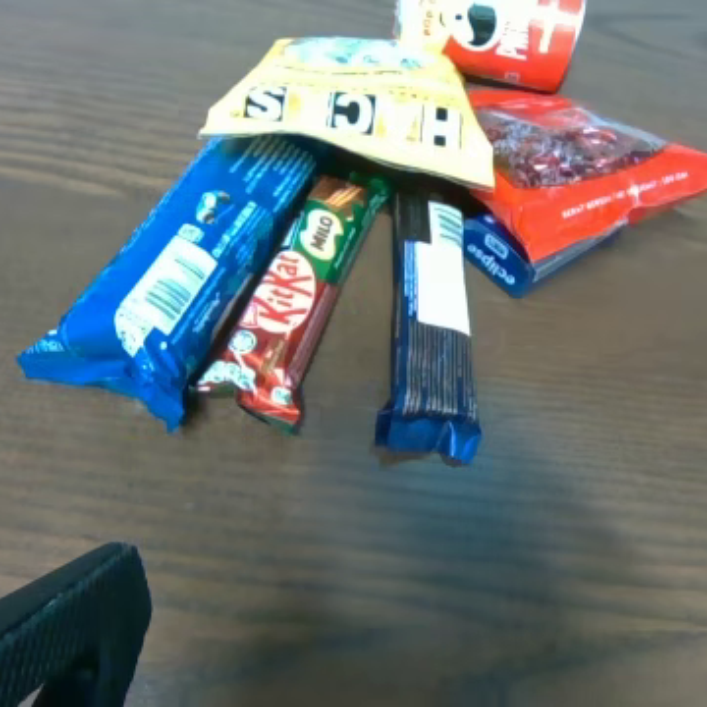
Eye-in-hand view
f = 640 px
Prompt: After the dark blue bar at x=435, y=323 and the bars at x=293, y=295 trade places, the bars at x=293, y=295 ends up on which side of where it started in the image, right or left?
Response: right

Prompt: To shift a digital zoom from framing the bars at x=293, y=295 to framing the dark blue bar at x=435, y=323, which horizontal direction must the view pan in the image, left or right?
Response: right

